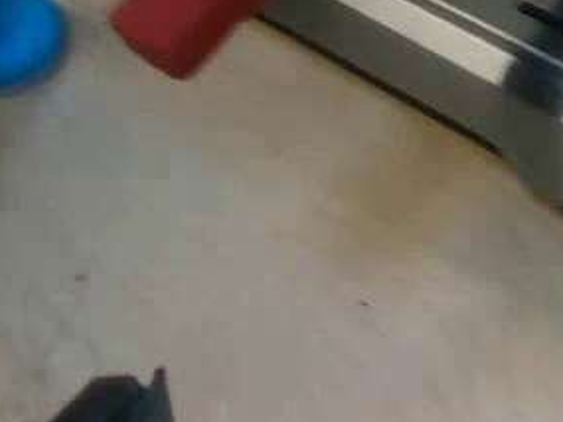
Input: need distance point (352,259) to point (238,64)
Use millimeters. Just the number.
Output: 103
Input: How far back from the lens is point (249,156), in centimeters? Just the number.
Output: 45.2
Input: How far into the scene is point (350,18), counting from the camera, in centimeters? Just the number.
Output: 41.4
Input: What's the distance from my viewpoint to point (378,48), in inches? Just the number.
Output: 16.3
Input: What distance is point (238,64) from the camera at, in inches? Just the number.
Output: 18.7
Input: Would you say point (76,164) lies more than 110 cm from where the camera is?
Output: no
